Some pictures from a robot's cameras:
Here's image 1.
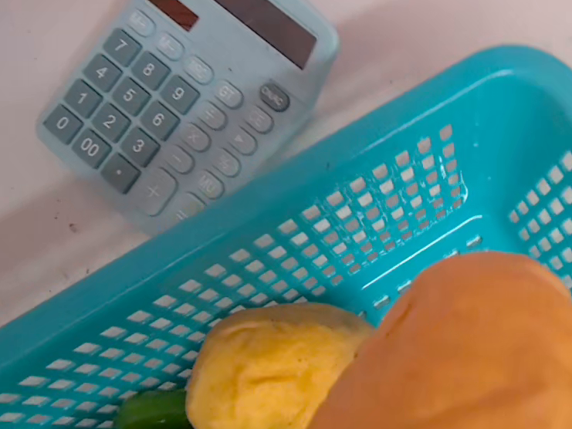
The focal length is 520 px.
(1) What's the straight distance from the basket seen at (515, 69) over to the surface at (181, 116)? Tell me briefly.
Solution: Straight line: 7.6 inches.
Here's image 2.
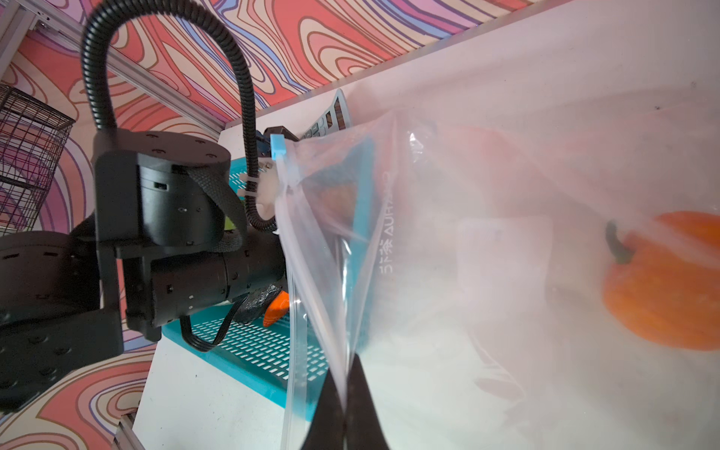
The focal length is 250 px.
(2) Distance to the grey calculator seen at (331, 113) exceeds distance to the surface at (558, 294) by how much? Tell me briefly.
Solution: Around 8.1 inches, I think.
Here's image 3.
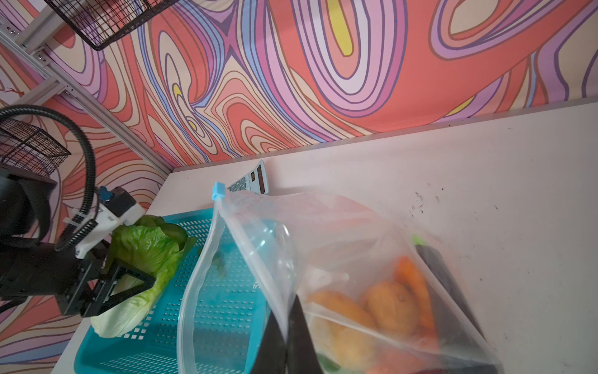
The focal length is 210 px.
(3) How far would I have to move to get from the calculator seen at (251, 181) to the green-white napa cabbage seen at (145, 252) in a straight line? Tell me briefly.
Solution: Roughly 11.1 inches in a straight line.
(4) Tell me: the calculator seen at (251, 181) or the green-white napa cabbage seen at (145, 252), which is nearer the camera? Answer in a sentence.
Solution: The green-white napa cabbage is closer to the camera.
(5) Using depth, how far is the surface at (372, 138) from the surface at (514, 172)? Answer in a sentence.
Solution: They're about 10.1 inches apart.
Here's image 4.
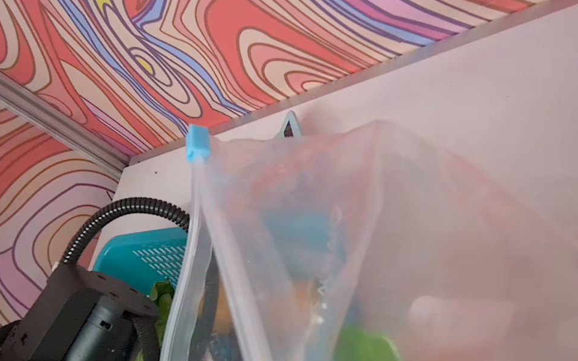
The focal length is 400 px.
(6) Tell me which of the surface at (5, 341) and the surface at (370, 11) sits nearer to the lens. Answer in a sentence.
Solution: The surface at (5, 341) sits closer.
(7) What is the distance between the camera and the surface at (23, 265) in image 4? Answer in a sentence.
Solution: It's roughly 27.5 inches from the lens.
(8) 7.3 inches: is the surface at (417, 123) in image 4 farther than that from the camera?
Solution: yes
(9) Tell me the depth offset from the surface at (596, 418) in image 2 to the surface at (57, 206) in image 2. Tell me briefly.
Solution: Roughly 12.6 inches farther from the camera.
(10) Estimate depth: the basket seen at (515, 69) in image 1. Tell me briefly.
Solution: 7.4 inches or so.
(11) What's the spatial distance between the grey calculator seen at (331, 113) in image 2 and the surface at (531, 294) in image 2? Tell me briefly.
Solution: Around 14.4 inches.
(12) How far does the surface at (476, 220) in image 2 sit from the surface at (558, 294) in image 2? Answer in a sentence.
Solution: I'd say 3.7 inches.
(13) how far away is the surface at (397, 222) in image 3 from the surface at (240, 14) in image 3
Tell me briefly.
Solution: Looks like 18.5 inches.
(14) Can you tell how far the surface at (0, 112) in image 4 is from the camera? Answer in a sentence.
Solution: It's 28.3 inches away.
